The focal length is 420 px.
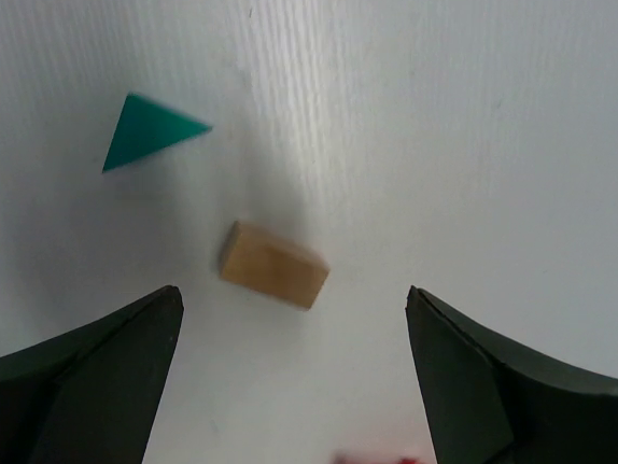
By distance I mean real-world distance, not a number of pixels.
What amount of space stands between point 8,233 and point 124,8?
115mm

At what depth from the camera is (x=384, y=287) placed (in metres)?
0.25

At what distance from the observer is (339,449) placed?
0.919 ft

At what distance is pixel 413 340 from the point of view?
139mm

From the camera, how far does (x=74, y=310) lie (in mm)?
213

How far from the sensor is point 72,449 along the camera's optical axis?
0.08 metres

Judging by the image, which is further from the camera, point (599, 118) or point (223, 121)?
point (599, 118)

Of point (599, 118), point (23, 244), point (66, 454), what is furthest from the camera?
point (599, 118)

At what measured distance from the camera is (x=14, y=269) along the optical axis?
20.1 centimetres

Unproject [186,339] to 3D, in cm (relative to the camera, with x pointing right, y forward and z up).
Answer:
(-6.8, 23.1, -6.0)

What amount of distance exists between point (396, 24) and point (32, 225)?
0.20 metres

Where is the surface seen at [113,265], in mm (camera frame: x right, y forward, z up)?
(-98, 210, -17)

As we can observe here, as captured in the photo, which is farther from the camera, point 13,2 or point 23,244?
point 23,244

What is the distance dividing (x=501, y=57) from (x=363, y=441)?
0.25 m

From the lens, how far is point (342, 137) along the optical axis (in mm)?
215

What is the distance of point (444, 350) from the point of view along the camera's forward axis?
10.7 centimetres

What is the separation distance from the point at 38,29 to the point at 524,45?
227 mm

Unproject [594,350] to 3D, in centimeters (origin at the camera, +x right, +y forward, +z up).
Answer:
(21.1, 30.2, -8.7)

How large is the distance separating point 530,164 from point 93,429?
246 millimetres

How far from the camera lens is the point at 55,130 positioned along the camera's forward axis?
0.19m

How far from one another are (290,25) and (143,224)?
0.12 m

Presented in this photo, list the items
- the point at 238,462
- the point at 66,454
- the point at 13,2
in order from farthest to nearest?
the point at 238,462
the point at 13,2
the point at 66,454

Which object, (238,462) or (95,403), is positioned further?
(238,462)
